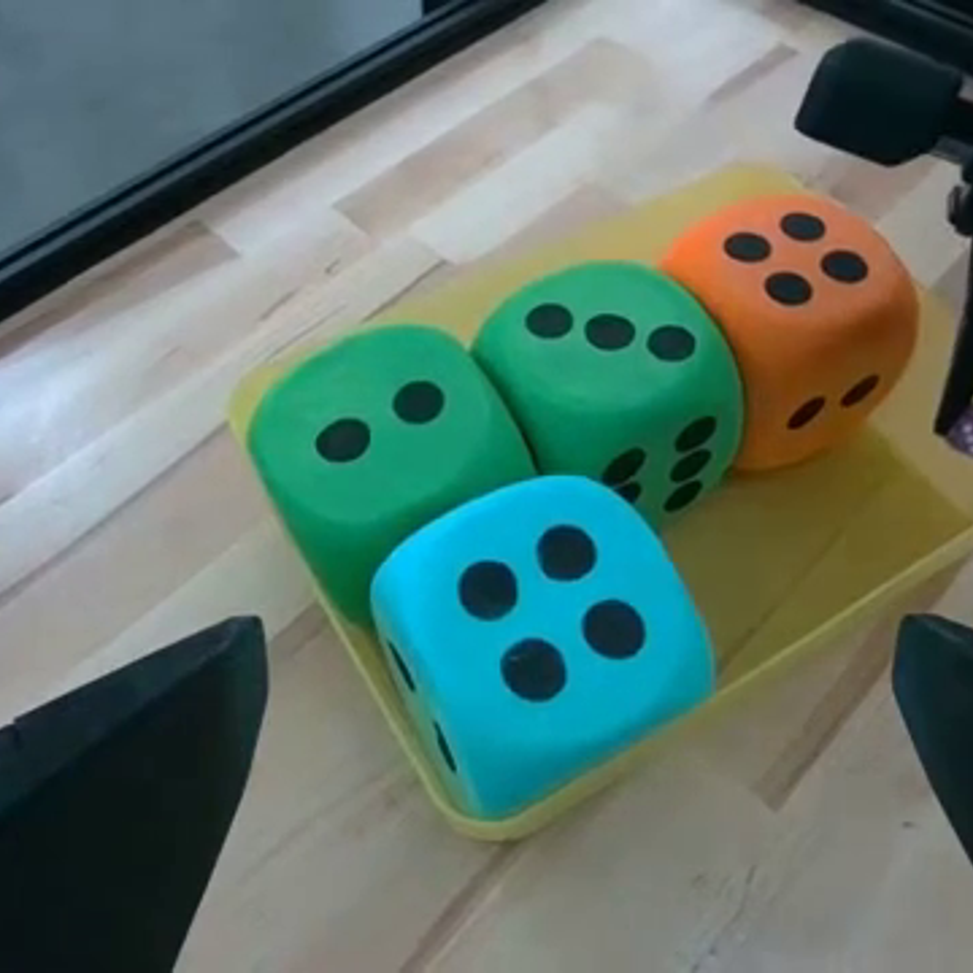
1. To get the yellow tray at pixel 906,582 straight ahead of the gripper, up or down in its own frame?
down
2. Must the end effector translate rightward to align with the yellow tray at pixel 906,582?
yes
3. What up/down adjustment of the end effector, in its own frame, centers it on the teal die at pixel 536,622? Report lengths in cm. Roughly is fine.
6 cm down
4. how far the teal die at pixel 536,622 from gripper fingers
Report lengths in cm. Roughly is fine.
13 cm
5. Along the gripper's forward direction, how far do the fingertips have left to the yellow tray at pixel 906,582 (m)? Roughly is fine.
0.20 m
